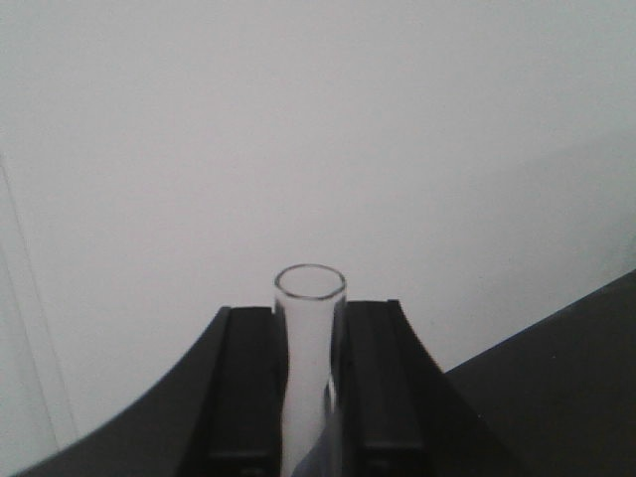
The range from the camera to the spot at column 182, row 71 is 73.7 centimeters.
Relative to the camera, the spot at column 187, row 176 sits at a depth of 75.4 centimeters.
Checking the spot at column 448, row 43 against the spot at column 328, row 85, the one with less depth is the spot at column 328, row 85.
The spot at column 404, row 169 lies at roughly 95.8 centimeters from the camera.
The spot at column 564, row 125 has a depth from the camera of 121.9 centimeters.
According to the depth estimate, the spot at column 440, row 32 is 97.6 centimeters from the camera.
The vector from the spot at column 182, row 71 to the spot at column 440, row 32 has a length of 53.1 centimeters.
